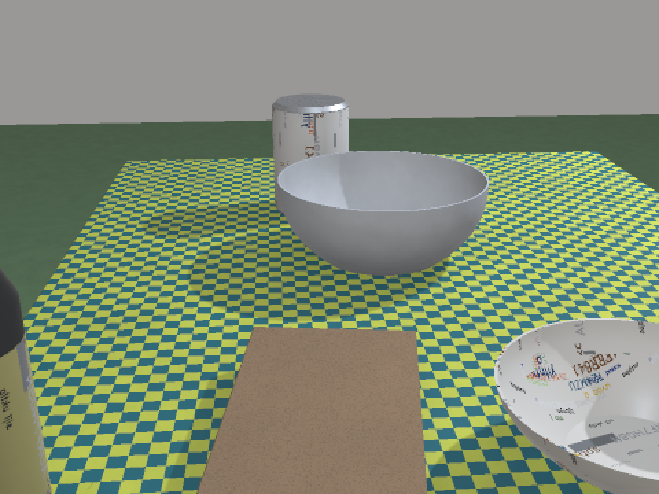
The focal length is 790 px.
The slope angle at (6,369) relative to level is 90 deg.
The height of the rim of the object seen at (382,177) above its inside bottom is 6.3 cm.
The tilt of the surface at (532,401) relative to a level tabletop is 41 deg.
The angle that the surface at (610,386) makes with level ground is 38 deg.
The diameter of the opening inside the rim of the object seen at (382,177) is 17.4 cm.
